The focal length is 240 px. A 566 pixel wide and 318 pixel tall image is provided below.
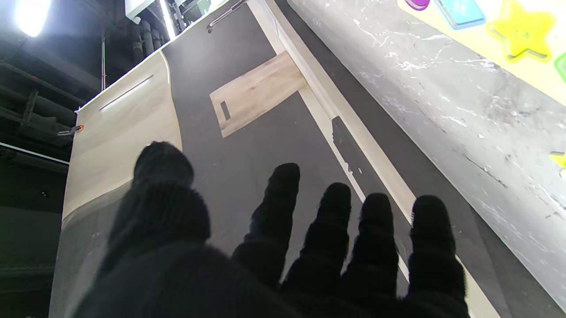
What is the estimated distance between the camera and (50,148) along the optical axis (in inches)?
82.85

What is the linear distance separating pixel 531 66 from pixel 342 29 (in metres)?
0.334

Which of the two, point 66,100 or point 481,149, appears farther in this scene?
point 66,100

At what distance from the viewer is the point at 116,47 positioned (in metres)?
2.763

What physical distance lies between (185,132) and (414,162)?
660 mm

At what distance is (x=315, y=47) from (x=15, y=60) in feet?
9.226

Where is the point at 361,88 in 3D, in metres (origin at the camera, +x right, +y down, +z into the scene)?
(0.171, -0.151, 0.541)

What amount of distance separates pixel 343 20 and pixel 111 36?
3.319 meters

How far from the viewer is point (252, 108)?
729 millimetres

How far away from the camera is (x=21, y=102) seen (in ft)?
6.869

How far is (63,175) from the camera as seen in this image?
203.1 cm

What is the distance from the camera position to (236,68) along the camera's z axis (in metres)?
0.820

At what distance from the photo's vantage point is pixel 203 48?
36.35 inches

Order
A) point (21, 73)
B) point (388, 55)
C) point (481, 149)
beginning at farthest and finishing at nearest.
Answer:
point (21, 73)
point (388, 55)
point (481, 149)

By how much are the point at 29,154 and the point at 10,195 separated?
0.363 m

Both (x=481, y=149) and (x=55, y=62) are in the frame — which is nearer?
(x=481, y=149)

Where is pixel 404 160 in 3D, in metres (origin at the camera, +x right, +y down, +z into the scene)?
(0.252, 0.009, 0.509)

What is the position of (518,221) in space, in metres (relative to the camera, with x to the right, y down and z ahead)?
(0.281, 0.080, 0.286)

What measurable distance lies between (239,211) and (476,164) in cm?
49.2

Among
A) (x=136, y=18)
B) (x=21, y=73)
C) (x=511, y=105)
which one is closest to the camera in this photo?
(x=511, y=105)

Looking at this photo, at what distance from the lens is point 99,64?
2593 millimetres

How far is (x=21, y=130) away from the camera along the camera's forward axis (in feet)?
6.423
